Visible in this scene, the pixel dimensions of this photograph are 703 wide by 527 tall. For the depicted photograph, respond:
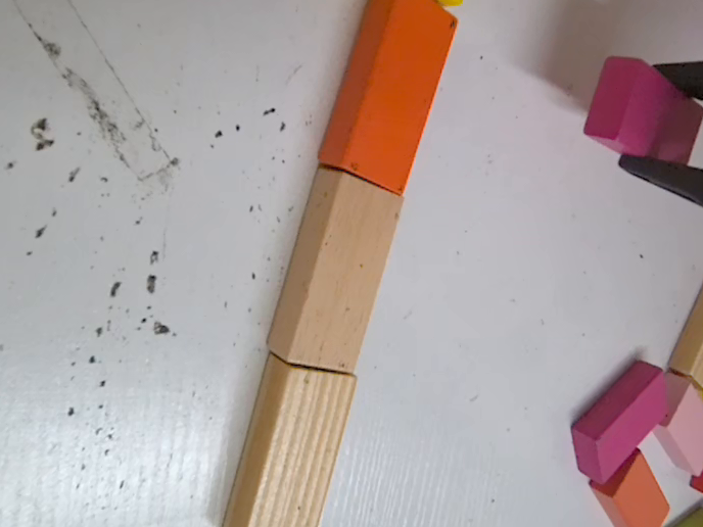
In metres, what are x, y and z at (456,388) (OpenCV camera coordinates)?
(0.043, 0.048, 0.288)

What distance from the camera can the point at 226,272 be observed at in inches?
8.42

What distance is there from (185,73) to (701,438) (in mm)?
354

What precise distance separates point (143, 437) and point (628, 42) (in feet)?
0.855

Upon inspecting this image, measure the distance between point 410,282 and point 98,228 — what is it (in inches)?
4.67

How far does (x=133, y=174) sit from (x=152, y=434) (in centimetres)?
7.5

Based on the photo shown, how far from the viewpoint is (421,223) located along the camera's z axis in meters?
0.258

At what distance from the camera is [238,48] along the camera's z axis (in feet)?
0.660

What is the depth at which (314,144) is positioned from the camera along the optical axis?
0.223 meters

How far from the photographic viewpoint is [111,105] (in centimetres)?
18.3

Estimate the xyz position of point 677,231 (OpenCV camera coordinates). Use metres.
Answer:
(0.175, -0.017, 0.368)

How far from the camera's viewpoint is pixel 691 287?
389 mm

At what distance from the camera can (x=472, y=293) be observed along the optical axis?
0.283 metres

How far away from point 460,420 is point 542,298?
0.064 m

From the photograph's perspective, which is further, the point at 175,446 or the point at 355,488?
the point at 355,488

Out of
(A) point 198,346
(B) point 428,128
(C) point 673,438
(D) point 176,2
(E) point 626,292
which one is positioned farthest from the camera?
(C) point 673,438

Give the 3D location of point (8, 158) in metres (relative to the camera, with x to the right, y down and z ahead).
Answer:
(-0.087, -0.025, 0.171)

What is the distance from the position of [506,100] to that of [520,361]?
0.110m

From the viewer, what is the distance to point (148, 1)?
18.3 centimetres

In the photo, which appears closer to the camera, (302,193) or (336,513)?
(302,193)

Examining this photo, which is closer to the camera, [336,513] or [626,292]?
[336,513]

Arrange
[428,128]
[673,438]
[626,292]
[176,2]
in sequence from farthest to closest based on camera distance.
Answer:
[673,438], [626,292], [428,128], [176,2]

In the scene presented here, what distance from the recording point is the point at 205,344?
0.706 ft
